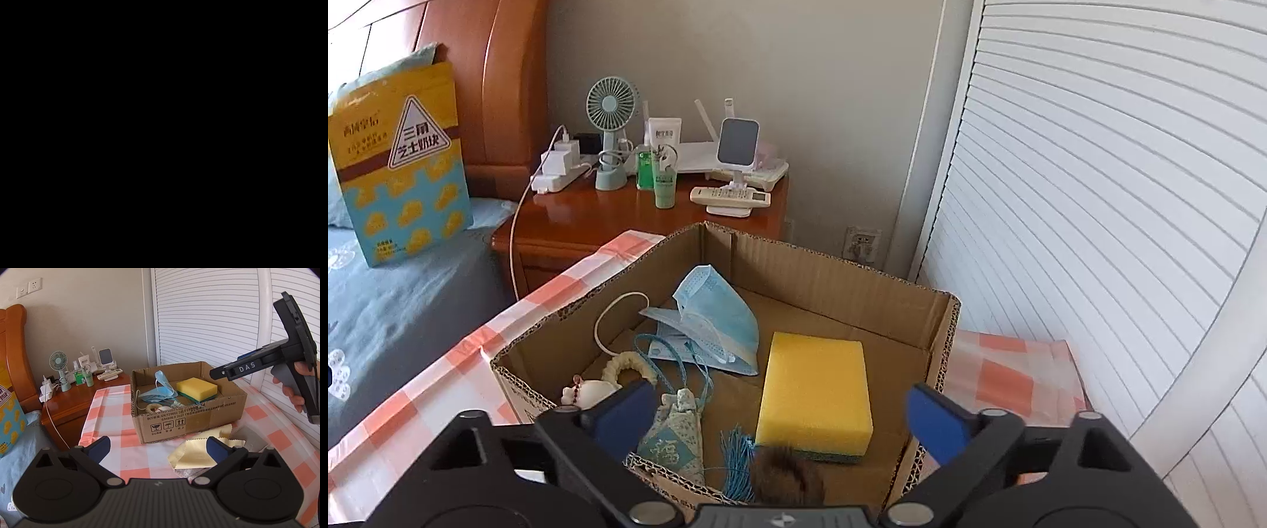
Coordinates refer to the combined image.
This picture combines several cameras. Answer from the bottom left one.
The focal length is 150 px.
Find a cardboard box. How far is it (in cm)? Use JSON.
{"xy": [188, 420], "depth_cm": 28.6}
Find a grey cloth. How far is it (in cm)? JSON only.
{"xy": [250, 436], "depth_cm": 27.1}
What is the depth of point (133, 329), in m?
0.925
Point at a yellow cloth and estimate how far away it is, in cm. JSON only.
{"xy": [198, 452], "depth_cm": 24.6}
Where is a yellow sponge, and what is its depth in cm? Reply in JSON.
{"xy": [197, 388], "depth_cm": 37.3}
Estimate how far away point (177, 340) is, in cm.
82.8
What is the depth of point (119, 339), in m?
0.906
